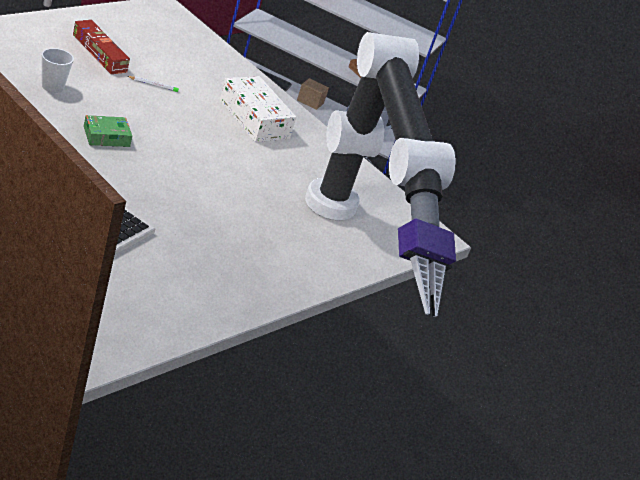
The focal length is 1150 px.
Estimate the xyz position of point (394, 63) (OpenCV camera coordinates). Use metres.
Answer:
(0.140, -0.332, 2.169)

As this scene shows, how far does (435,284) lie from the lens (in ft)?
6.51

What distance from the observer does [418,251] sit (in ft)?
6.49

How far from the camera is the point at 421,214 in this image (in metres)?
2.02

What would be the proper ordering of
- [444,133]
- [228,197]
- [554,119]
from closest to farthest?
[228,197] → [444,133] → [554,119]

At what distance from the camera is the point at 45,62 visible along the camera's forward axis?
2.46m

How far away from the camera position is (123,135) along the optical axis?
239.5 centimetres

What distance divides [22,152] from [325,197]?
81.1 cm

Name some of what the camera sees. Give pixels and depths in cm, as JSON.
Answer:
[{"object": "box", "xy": [107, 131], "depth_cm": 238.9}]

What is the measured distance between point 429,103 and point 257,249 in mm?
2318

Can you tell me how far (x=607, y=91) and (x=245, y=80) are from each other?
2749 millimetres

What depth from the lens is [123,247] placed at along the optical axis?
7.013 feet

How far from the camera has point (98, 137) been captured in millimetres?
2378

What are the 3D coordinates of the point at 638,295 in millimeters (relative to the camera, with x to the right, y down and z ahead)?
(1045, 182, 3781)

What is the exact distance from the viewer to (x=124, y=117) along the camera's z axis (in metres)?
2.45

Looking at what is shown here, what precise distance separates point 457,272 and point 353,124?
54.82 inches

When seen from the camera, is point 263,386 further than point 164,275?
Yes

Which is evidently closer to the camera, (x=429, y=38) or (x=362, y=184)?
(x=362, y=184)
